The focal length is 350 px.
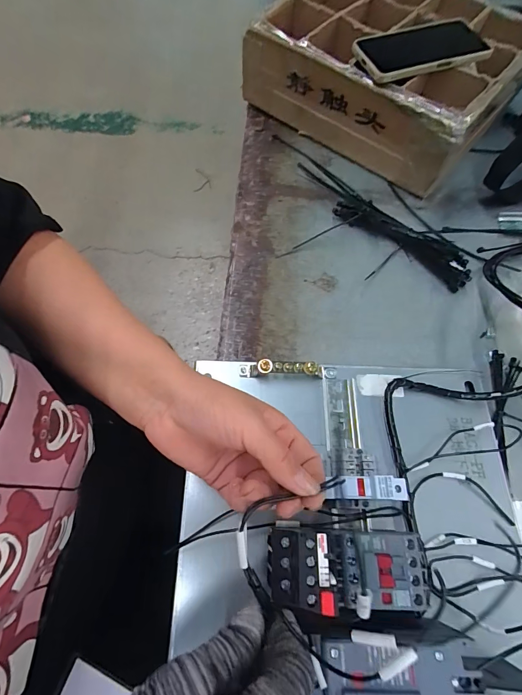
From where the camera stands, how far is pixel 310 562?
0.740ft

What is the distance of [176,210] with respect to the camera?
130.1cm

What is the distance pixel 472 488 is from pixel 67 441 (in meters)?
0.353

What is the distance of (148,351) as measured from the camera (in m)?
0.256

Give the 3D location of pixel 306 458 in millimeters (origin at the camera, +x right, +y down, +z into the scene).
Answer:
(33, 83, 264)

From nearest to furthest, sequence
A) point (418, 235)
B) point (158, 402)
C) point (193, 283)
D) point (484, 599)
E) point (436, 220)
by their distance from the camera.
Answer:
point (158, 402), point (484, 599), point (418, 235), point (436, 220), point (193, 283)

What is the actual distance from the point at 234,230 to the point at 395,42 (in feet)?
1.116

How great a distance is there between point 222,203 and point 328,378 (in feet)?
3.643

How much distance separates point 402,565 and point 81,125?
1786 millimetres

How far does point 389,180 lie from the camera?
524mm

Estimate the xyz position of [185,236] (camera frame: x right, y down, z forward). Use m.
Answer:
(-0.265, -0.386, 1.225)

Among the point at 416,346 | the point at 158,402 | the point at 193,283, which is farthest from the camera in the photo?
the point at 193,283

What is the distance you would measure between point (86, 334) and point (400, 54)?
0.580 meters

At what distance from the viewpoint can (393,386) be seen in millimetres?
369

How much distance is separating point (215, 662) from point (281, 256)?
1.316ft

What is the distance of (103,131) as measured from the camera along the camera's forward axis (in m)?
1.430

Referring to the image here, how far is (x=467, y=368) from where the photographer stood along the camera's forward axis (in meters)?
0.397

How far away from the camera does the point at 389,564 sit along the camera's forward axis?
0.239m

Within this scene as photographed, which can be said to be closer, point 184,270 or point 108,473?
point 108,473

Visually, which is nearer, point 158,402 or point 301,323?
point 158,402

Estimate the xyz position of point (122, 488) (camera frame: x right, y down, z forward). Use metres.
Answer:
(-0.137, 0.139, 0.338)

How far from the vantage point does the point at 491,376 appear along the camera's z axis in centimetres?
41.0
